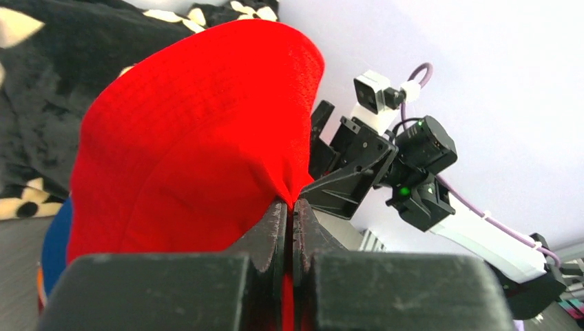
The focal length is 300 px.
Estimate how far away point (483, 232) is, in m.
0.446
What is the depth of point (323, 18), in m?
0.750
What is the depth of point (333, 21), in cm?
74.3
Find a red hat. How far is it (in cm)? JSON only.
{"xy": [195, 141], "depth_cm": 14.9}
